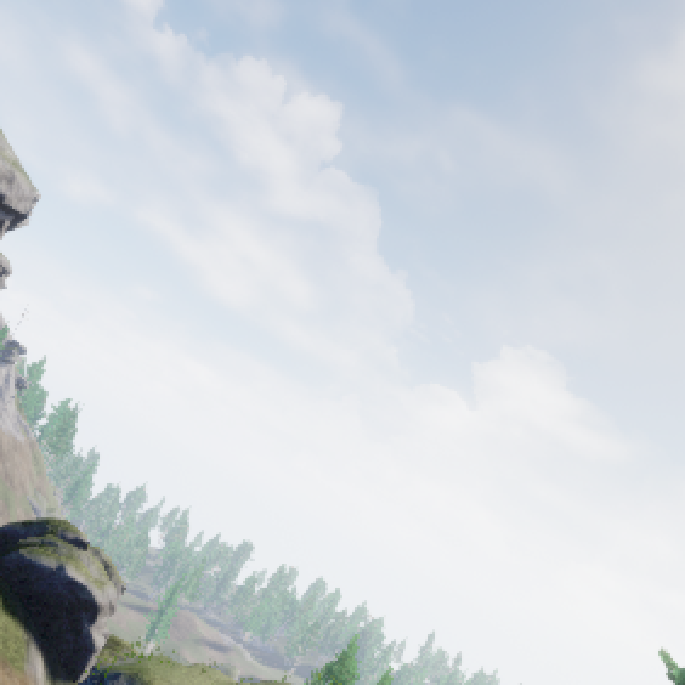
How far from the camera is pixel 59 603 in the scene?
103 feet

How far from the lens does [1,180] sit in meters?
73.1

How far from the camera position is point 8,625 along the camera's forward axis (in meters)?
29.0

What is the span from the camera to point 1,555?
30.9 m

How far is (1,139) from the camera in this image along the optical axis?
248 ft

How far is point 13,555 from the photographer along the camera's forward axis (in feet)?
101
